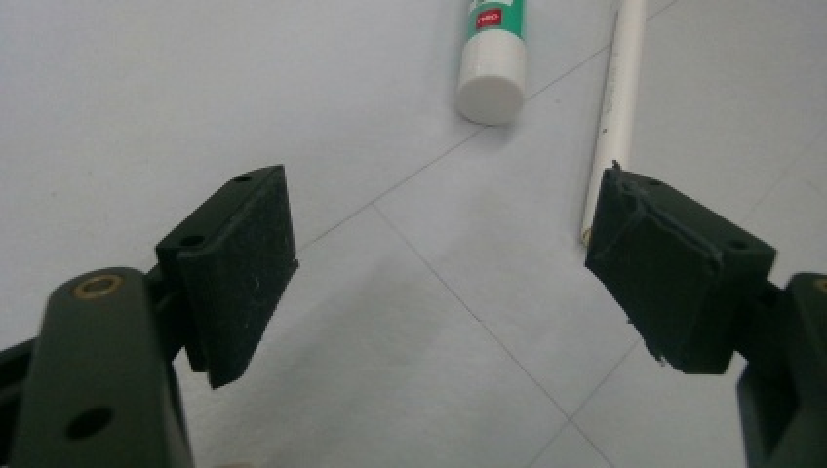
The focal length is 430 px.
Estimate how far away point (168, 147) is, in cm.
15.3
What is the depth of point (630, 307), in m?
0.089
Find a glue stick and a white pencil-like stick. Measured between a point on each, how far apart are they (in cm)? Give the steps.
Glue stick: pixel (492, 69), depth ≈ 15.2 cm
White pencil-like stick: pixel (613, 151), depth ≈ 15.8 cm
Offset in the image plane ≈ 5.4 cm
Depth offset = 15.8 - 15.2 = 0.6 cm
Straight-line distance = sqrt(offset in the image plane^2 + depth offset^2) = sqrt(5.4^2 + 0.6^2) = 5.4 cm
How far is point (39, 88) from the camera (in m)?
0.160
